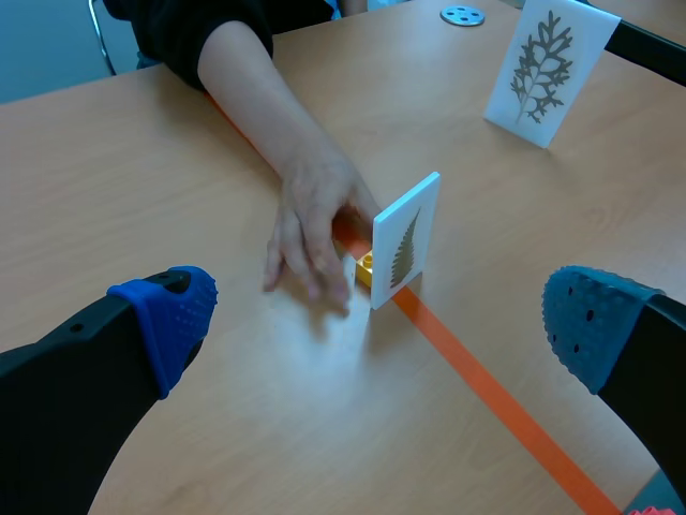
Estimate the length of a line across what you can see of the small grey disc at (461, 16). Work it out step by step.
Physical span ~ 7.6 cm
Edges: (441, 16), (485, 16)
Apparent span = 485 - 441 = 44 px
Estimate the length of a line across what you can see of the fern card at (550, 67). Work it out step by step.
Physical span ~ 9.0 cm
Edges: (509, 47), (583, 84)
Apparent span = sqrt((583 - 509)**2 + (84 - 47)**2) = 83 px
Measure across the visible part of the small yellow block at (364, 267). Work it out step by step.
Physical span ~ 2.5 cm
Edges: (364, 254), (364, 283)
Apparent span = 283 - 254 = 29 px
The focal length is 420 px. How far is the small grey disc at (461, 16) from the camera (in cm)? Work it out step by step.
Distance from the camera = focal length * physical span / apparent span = 420 * 7.6 / 44 = 72.5 cm
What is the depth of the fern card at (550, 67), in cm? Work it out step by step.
Distance from the camera = focal length * physical span / apparent span = 420 * 9.0 / 83 = 45.5 cm
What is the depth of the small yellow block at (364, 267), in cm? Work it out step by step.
Distance from the camera = focal length * physical span / apparent span = 420 * 2.5 / 29 = 36.2 cm
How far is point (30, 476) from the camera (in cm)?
6.3
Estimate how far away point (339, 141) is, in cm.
47.9
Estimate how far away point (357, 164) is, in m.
0.46
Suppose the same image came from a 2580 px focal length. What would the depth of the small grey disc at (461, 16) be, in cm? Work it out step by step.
Distance from the camera = focal length * physical span / apparent span = 2580 * 7.6 / 44 = 445.6 cm
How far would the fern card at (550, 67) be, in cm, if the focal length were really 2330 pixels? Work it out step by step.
Distance from the camera = focal length * physical span / apparent span = 2330 * 9.0 / 83 = 252.7 cm
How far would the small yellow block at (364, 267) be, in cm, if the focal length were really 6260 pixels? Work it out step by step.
Distance from the camera = focal length * physical span / apparent span = 6260 * 2.5 / 29 = 539.7 cm
